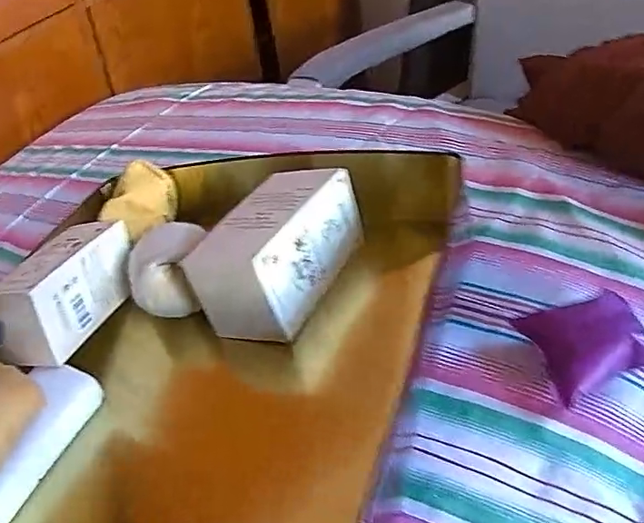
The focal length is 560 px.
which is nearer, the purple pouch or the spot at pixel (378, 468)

the spot at pixel (378, 468)

